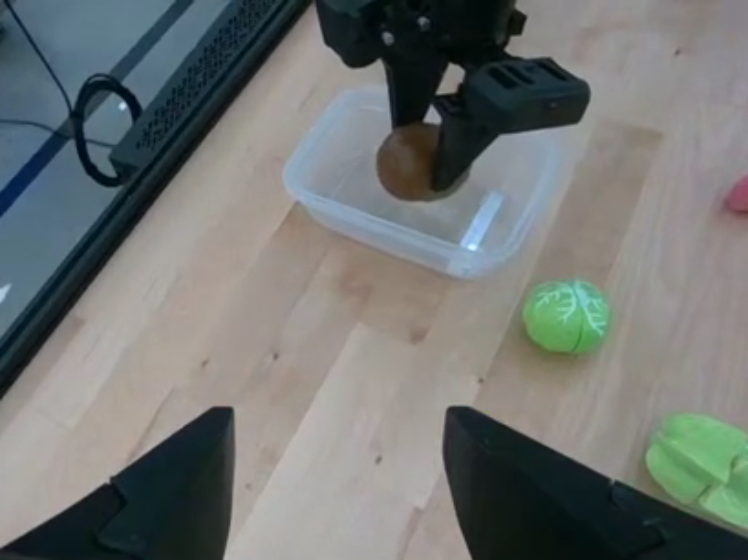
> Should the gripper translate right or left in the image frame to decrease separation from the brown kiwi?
right
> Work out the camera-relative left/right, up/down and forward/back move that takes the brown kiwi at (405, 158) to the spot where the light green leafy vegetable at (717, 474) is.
right by 14.3 cm; down by 18.4 cm; back by 8.4 cm
